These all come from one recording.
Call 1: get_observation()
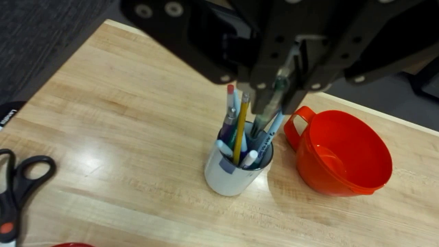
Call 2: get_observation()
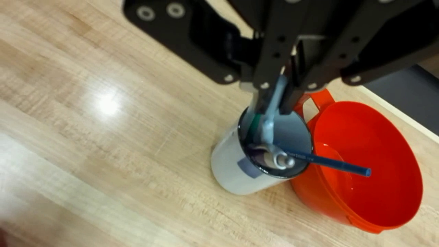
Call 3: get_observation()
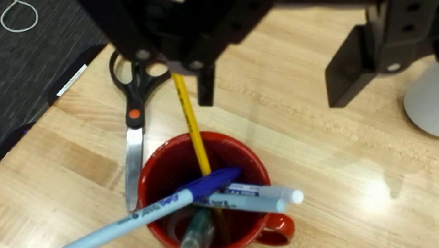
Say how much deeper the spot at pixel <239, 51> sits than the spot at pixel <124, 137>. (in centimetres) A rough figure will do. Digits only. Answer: 7
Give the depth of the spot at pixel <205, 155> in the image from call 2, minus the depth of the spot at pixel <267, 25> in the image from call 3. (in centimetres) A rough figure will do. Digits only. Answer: -12
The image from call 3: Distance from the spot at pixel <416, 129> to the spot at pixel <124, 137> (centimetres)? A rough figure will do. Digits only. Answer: 30
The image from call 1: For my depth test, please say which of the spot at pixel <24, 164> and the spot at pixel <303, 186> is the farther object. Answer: spot at pixel <303, 186>
